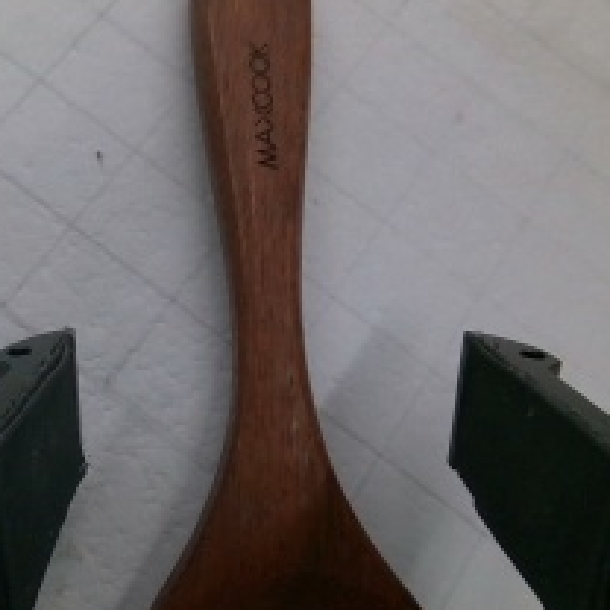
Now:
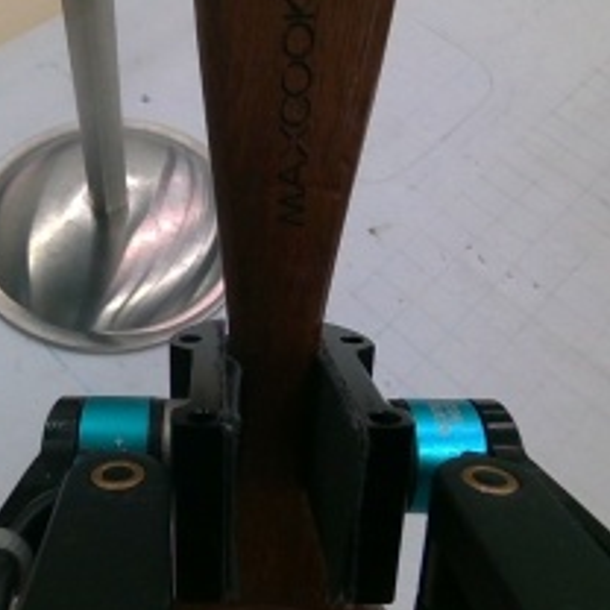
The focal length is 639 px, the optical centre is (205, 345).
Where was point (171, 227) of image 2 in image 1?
out of view
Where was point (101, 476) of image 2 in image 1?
on the gripper
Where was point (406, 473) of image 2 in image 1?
on the gripper
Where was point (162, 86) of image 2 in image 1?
out of view
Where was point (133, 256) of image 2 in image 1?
out of view
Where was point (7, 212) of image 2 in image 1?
out of view
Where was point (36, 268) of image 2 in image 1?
out of view
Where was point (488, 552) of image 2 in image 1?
on the gripper
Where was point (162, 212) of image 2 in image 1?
out of view
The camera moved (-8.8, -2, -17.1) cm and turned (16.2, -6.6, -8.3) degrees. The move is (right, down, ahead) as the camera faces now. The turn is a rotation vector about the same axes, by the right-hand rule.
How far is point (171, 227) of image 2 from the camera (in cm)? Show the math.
Match in image 1: out of view, so can't triangulate
Depth by eye ≈ 32.8 cm
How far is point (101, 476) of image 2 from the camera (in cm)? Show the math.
Match in image 1: it moves with the camera, so can't triangulate
Depth by eye ≈ 7.1 cm
